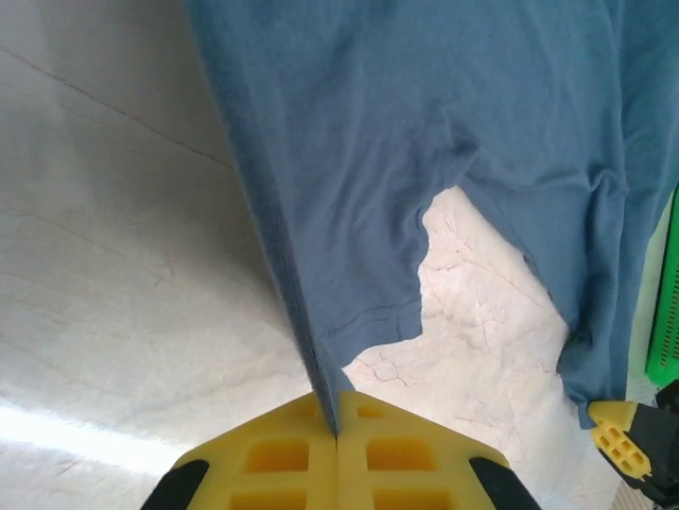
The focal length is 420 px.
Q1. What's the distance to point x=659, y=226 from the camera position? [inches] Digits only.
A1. 19.4

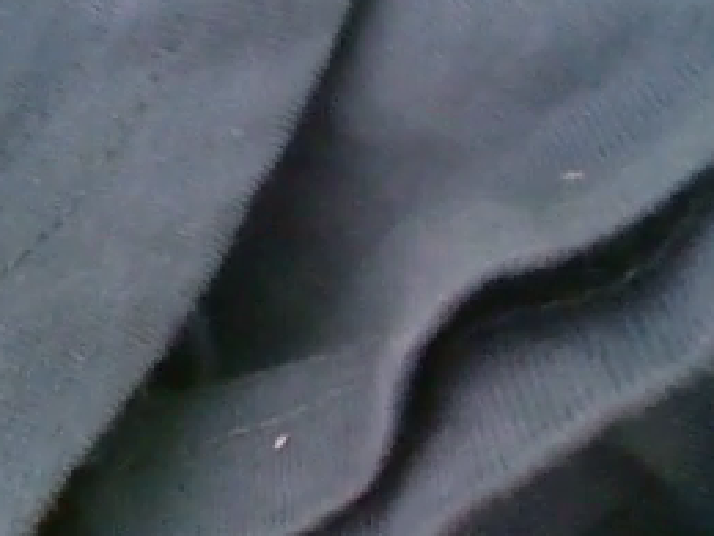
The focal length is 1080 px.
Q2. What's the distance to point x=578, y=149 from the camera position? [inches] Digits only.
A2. 3.0

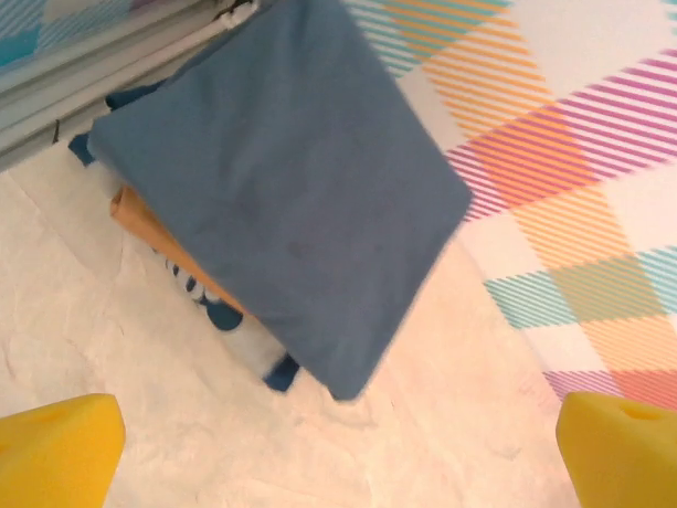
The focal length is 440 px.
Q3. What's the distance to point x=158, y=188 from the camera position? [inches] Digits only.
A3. 8.9

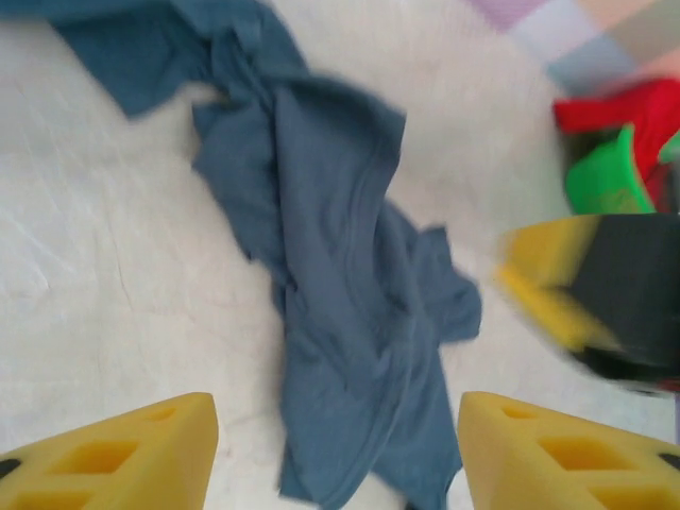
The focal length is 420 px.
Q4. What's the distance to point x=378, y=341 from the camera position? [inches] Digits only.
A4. 11.9

